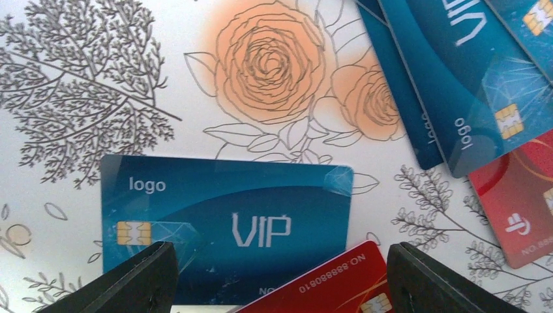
Tapping the red card at (513, 180) on its right side as the camera sees it: will that move the red card at (513, 180) away from the blue VIP card at (252, 216)? Answer in JSON.
=> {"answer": "no"}
If I tell someone standing where the camera is to look left of the blue VIP card at (252, 216) to find the red card at (513, 180), is that correct advice? Answer in JSON.
=> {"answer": "no"}
